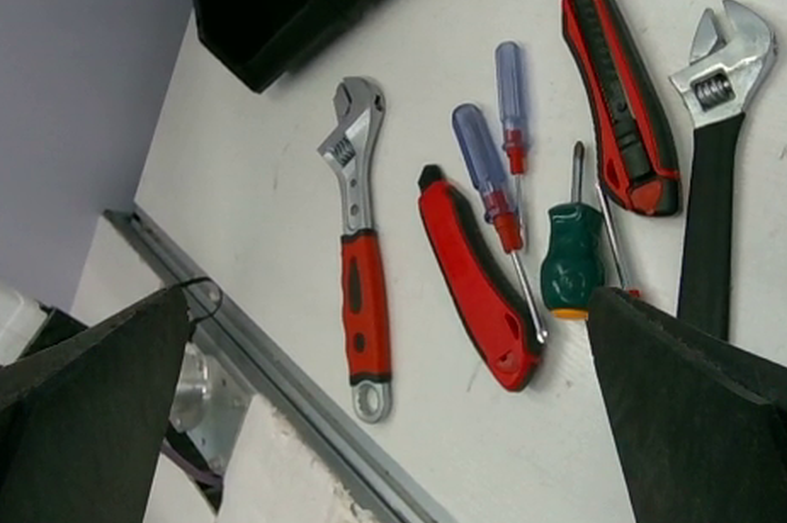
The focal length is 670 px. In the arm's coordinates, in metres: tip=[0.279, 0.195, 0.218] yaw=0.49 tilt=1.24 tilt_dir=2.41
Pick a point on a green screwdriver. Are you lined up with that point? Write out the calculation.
Green screwdriver: pixel (571, 272)
Going straight down, the gripper lands at: (739, 337)
Offset right in the image ≈ -0.068 m
Offset up in the image ≈ 0.035 m
Image right, in the arm's axes = (cos(yaw), sin(yaw)) = (cos(0.49), sin(0.49)) = (0.882, 0.471)
Image up, in the arm's axes = (-sin(yaw), cos(yaw)) = (-0.471, 0.882)
Move = offset right * image right + offset up * image up = -0.068 * (0.882, 0.471) + 0.035 * (-0.471, 0.882) = (-0.076, -0.001) m
New position = tip + move = (0.279, 0.195) + (-0.076, -0.001) = (0.203, 0.194) m
Distance to move = sqrt((-0.076)^2 + (-0.001)^2) = 0.076 m
Lined up (within 0.02 m)? 0.076 >= 0.02, so no
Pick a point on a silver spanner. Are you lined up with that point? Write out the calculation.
Silver spanner: pixel (359, 101)
Going straight down, the gripper lands at: (739, 337)
Offset right in the image ≈ -0.238 m
Offset up in the image ≈ 0.183 m
Image right, in the arm's axes = (cos(yaw), sin(yaw)) = (cos(0.49), sin(0.49)) = (0.882, 0.471)
Image up, in the arm's axes = (-sin(yaw), cos(yaw)) = (-0.471, 0.882)
Move = offset right * image right + offset up * image up = -0.238 * (0.882, 0.471) + 0.183 * (-0.471, 0.882) = (-0.296, 0.049) m
New position = tip + move = (0.279, 0.195) + (-0.296, 0.049) = (-0.017, 0.244) m
Distance to move = sqrt((-0.296)^2 + 0.049^2) = 0.300 m
Lined up (within 0.02 m)? 0.300 >= 0.02, so no
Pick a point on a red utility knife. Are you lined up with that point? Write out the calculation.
Red utility knife: pixel (492, 309)
Going straight down, the gripper lands at: (739, 337)
Offset right in the image ≈ -0.126 m
Offset up in the image ≈ 0.021 m
Image right, in the arm's axes = (cos(yaw), sin(yaw)) = (cos(0.49), sin(0.49)) = (0.882, 0.471)
Image up, in the arm's axes = (-sin(yaw), cos(yaw)) = (-0.471, 0.882)
Move = offset right * image right + offset up * image up = -0.126 * (0.882, 0.471) + 0.021 * (-0.471, 0.882) = (-0.121, -0.041) m
New position = tip + move = (0.279, 0.195) + (-0.121, -0.041) = (0.158, 0.154) m
Distance to move = sqrt((-0.121)^2 + (-0.041)^2) = 0.128 m
Lined up (within 0.02 m)? 0.128 >= 0.02, so no
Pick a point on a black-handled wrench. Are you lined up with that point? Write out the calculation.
Black-handled wrench: pixel (726, 72)
Going straight down, the gripper lands at: (739, 337)
Offset right in the image ≈ 0.015 m
Offset up in the image ≈ 0.124 m
Image right, in the arm's axes = (cos(yaw), sin(yaw)) = (cos(0.49), sin(0.49)) = (0.882, 0.471)
Image up, in the arm's axes = (-sin(yaw), cos(yaw)) = (-0.471, 0.882)
Move = offset right * image right + offset up * image up = 0.015 * (0.882, 0.471) + 0.124 * (-0.471, 0.882) = (-0.045, 0.116) m
New position = tip + move = (0.279, 0.195) + (-0.045, 0.116) = (0.234, 0.311) m
Distance to move = sqrt((-0.045)^2 + 0.116^2) = 0.124 m
Lined up (within 0.02 m)? 0.124 >= 0.02, so no
